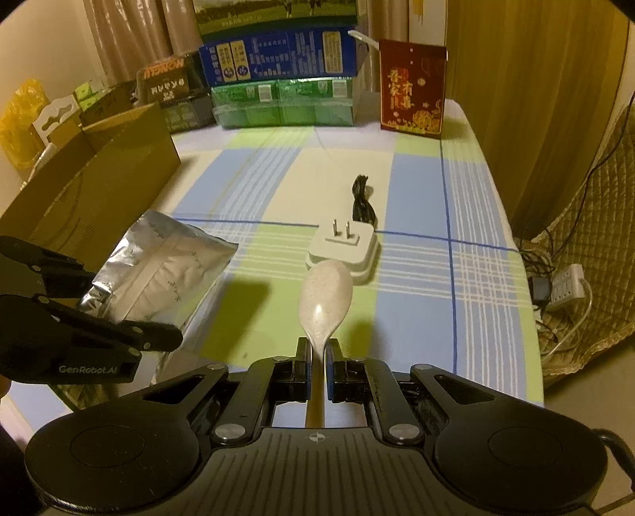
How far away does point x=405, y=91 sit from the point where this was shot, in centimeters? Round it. Point x=405, y=91 has a depth from the camera of 37cm.
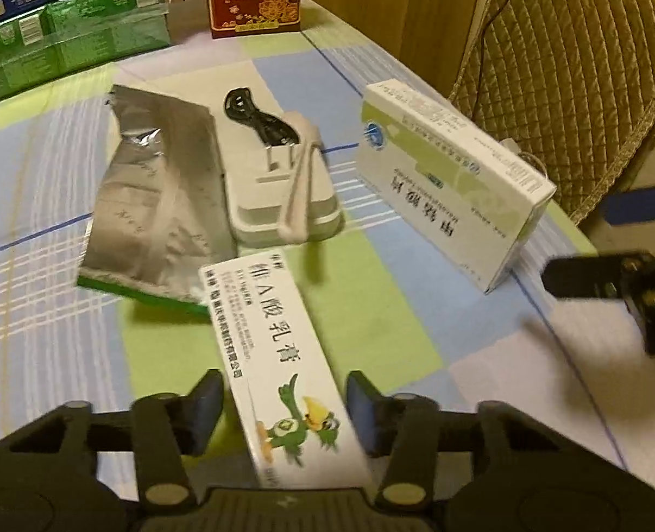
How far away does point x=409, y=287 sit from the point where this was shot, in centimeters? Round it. Point x=409, y=287 has a depth from the camera of 22cm.
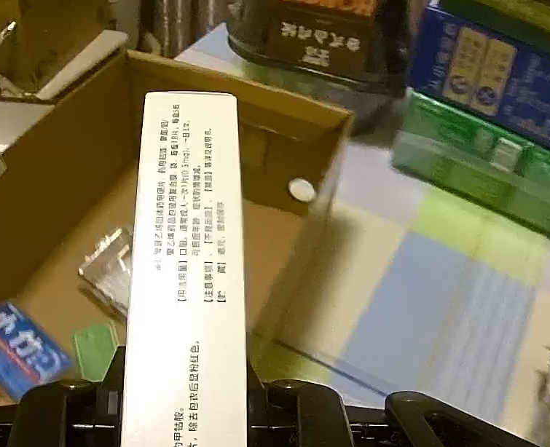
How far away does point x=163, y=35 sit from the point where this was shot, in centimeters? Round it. Point x=163, y=35 has a depth from the camera of 169cm.
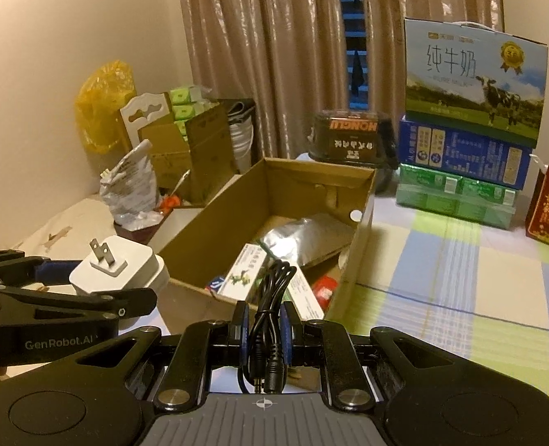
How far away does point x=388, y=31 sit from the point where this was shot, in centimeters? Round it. Point x=388, y=31 has a depth from the camera of 122cm.
